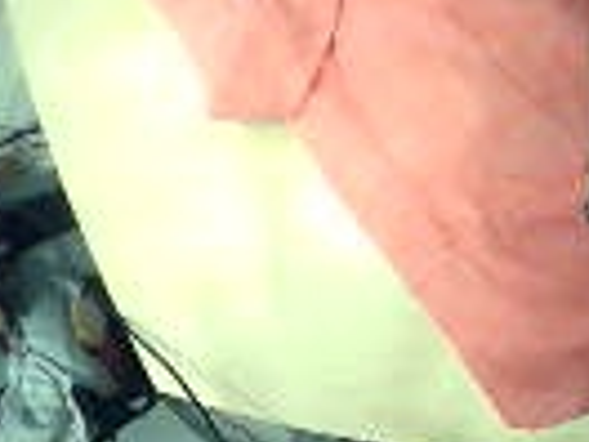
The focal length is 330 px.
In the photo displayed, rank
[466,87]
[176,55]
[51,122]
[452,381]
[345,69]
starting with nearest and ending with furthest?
[466,87]
[345,69]
[452,381]
[176,55]
[51,122]

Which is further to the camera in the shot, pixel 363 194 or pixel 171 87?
pixel 171 87

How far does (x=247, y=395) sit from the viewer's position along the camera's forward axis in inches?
10.52

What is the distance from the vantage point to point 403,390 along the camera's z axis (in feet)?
0.624

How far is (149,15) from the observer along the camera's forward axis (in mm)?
193

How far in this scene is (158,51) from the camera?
20.0cm

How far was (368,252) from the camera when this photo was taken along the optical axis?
0.583 ft

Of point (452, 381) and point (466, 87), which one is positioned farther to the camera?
point (452, 381)

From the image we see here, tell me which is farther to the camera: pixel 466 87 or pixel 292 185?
pixel 292 185

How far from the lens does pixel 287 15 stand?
14.2 cm

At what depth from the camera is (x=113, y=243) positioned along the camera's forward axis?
0.975 ft

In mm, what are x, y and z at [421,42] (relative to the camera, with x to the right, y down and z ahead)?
(50, -69, 121)

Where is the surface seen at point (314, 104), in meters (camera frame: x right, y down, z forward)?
(0.010, -0.054, 0.154)

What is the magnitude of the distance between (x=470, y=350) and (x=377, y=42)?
0.466 ft

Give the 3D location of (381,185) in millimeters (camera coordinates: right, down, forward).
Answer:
(39, -16, 150)

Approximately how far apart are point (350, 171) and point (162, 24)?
15.5 centimetres

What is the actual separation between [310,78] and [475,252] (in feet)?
0.338

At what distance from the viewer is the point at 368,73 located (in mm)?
137

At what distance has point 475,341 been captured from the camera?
0.146 metres

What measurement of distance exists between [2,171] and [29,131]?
1.148 m

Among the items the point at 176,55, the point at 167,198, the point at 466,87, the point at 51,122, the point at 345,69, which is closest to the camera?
the point at 466,87

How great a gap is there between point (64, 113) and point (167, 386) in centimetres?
32.3

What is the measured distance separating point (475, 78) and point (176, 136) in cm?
17.8
